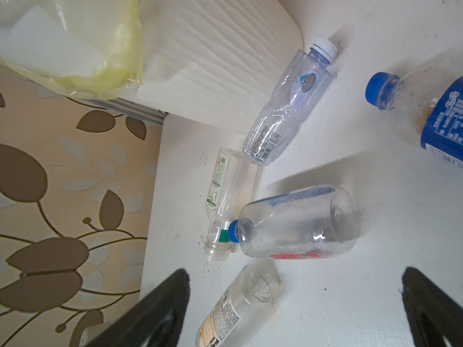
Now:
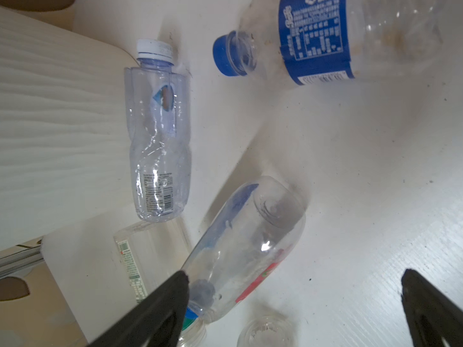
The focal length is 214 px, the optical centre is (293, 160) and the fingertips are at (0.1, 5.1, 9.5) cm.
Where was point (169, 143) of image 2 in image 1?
[290, 115]
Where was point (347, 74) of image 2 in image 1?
out of view
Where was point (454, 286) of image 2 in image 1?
out of view
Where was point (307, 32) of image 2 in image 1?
[459, 120]
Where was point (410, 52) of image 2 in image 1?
out of view
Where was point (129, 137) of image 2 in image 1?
[271, 94]
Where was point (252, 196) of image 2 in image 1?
[330, 196]
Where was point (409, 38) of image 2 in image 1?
out of view
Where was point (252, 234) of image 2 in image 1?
[315, 220]
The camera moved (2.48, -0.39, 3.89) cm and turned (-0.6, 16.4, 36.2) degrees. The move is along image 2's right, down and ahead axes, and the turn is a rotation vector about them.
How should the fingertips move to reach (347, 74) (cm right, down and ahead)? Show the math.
In image 1: out of view, so can't triangulate
Estimated depth ≈ 13.6 cm
Right of the camera ≈ 3.4 cm
Down from the camera ≈ -5.1 cm
From the fingertips = (right, down, depth) - fingertips = (3.4, -5.1, 13.6) - (0.1, 5.1, 9.5) = (3.3, -10.2, 4.1) cm
Is that point where the fingertips would close? no
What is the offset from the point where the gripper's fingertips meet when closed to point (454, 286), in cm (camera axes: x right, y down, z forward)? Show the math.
In image 1: out of view, so can't triangulate
Estimated depth ≈ 15.9 cm
Right of the camera ≈ 11.9 cm
Down from the camera ≈ 8.8 cm
From the fingertips = (right, down, depth) - fingertips = (11.9, 8.8, 15.9) - (0.1, 5.1, 9.5) = (11.8, 3.7, 6.4) cm
Is that point where the fingertips would close? no
